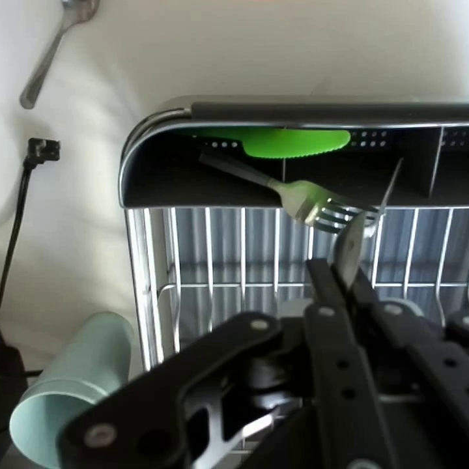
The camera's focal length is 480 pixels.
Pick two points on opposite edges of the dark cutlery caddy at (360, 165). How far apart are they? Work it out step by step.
Real size ≈ 6.3 cm
Edge pixels: (360, 103), (361, 201)
Apparent size = √((361 - 360)² + (201 - 103)²) = 98 px
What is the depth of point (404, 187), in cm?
32.2
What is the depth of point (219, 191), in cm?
31.6
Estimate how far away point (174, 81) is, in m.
0.422
